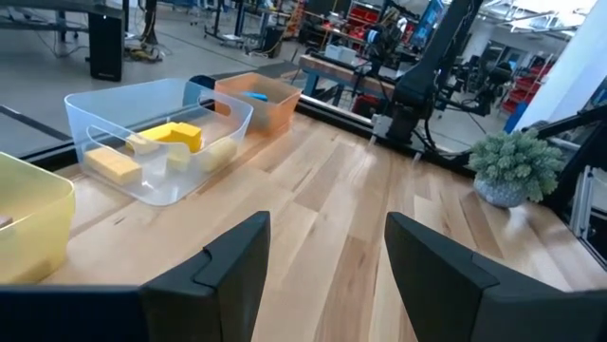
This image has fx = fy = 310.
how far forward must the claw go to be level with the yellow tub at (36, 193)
Roughly 0.119 m
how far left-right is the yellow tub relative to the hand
Left by 0.219 m
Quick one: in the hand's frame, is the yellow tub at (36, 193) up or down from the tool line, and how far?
Down by 0.039 m
